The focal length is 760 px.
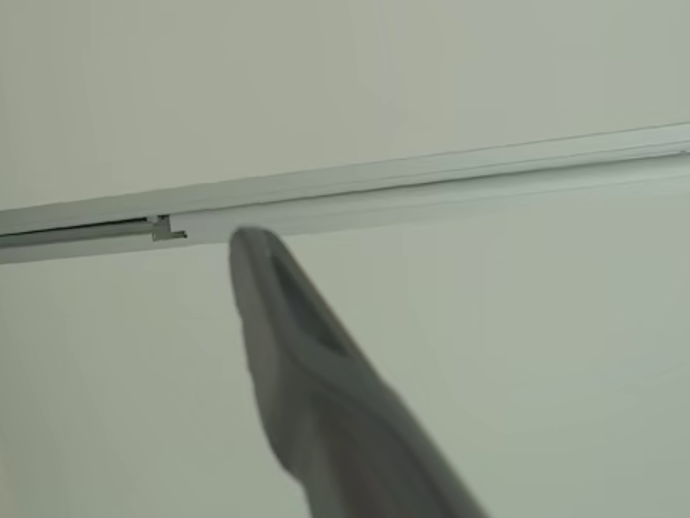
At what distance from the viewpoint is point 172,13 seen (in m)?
0.632

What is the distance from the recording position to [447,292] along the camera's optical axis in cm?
79.0

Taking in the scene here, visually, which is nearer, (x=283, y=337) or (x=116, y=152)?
(x=283, y=337)

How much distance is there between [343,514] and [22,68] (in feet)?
2.114

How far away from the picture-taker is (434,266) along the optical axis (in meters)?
0.774

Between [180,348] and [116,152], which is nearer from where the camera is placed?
[116,152]

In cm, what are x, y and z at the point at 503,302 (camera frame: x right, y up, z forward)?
(14.2, -3.9, 79.7)

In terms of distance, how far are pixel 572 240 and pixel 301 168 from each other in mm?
251

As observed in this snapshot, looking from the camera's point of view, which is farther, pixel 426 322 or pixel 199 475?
pixel 199 475

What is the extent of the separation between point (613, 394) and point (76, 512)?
611 mm

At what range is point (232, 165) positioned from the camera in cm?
72.0

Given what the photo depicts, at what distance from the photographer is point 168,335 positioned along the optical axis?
0.803 meters

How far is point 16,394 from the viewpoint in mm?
801

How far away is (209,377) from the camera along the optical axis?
0.842 metres

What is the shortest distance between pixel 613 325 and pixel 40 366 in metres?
0.576

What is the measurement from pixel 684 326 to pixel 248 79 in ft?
1.571

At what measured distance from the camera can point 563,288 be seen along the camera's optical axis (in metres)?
0.792

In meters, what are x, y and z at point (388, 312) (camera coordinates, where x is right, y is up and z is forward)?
(0.038, -0.052, 0.791)

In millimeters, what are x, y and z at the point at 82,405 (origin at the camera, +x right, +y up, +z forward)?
(-290, -170, 828)

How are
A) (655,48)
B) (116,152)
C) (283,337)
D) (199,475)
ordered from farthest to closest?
(199,475) > (655,48) > (116,152) > (283,337)

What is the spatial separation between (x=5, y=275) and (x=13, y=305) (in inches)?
1.44

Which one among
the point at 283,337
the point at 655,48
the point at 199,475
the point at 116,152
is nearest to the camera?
the point at 283,337

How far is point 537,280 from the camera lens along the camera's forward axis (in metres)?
0.787
